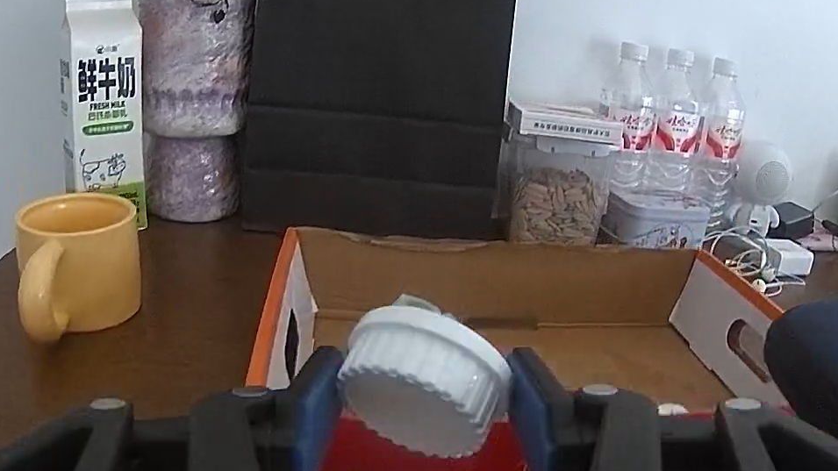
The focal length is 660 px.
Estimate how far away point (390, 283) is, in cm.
48.5
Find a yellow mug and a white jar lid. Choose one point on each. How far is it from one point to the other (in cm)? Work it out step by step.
Yellow mug: pixel (77, 243), depth ~ 39.6 cm
White jar lid: pixel (419, 377), depth ~ 11.7 cm
Offset in the image plane ~ 23.4 cm
Depth offset = 39.6 - 11.7 = 27.9 cm
Straight-line distance = sqrt(offset in the image plane**2 + depth offset**2) = sqrt(23.4**2 + 27.9**2) = 36.4 cm
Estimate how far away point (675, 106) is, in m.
0.733
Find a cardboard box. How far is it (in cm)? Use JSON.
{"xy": [672, 326], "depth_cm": 52.0}
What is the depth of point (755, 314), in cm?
41.7
